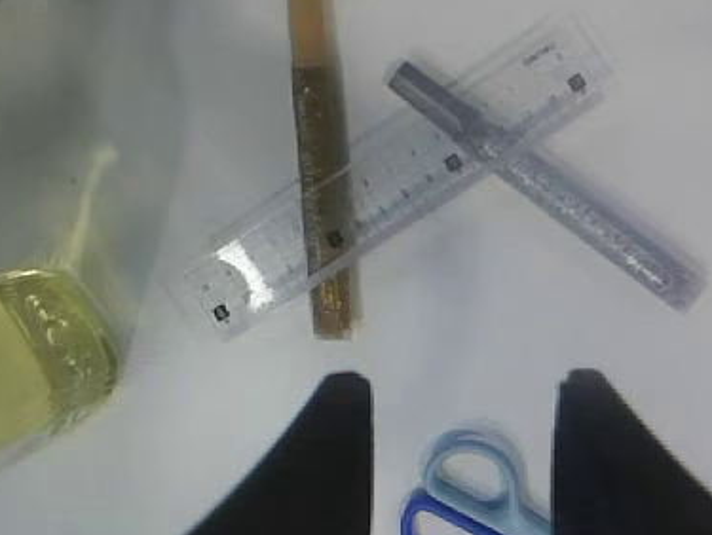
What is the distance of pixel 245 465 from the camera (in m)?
0.36

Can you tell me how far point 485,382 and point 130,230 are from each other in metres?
0.15

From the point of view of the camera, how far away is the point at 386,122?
33.8 cm

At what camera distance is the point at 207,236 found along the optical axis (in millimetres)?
359

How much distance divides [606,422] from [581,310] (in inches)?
9.14

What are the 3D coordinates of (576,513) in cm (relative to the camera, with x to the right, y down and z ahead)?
(2.4, 2.6, 10.1)

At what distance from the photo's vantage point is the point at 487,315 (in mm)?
336

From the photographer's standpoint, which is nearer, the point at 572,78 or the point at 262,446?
the point at 572,78

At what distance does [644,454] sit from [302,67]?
25.8cm

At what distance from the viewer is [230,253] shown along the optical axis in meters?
0.36

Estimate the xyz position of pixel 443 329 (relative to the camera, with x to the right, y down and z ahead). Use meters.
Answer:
(0.032, 0.022, 0.341)

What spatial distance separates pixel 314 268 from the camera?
1.113ft

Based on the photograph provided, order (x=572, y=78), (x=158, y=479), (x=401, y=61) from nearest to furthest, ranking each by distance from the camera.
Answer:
(x=572, y=78) → (x=401, y=61) → (x=158, y=479)

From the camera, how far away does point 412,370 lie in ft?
1.13

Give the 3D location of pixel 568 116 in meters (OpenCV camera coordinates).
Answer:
(0.072, -0.051, 0.310)

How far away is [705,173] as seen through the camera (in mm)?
312

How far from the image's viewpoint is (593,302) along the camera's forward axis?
32.6 centimetres

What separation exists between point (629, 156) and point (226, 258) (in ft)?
0.50

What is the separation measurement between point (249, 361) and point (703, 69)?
196mm

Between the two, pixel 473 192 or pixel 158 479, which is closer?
pixel 473 192

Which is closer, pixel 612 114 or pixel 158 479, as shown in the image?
pixel 612 114

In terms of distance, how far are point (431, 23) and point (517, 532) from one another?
183 millimetres

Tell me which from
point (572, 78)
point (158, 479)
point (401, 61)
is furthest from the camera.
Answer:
point (158, 479)
